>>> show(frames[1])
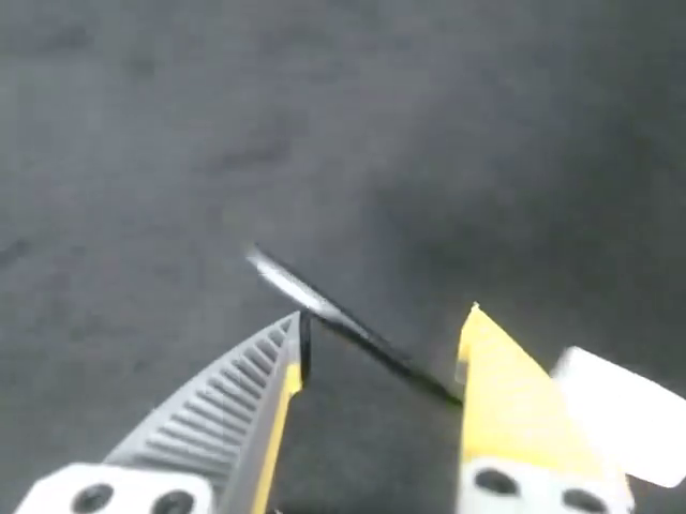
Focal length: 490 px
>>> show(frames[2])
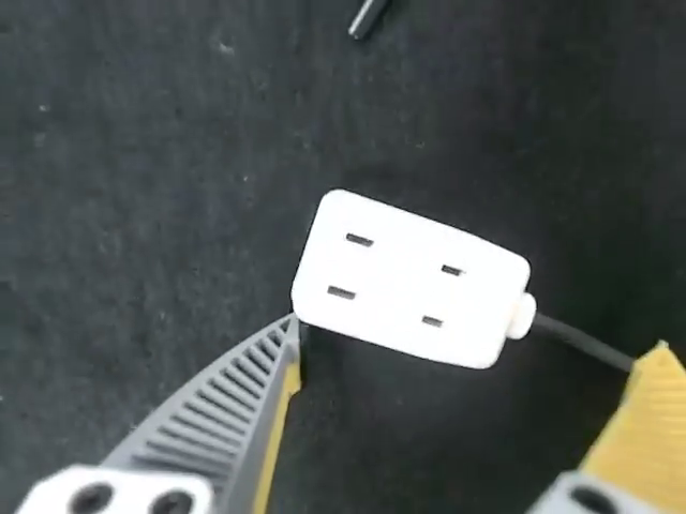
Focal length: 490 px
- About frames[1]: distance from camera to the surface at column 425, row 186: 0.160 metres.
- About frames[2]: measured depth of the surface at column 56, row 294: 0.122 metres.
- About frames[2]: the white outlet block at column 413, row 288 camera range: 0.105 metres.
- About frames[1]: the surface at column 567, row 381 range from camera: 0.186 metres.
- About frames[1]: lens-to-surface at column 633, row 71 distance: 0.149 metres.
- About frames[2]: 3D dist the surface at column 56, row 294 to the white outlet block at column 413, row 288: 0.088 metres.
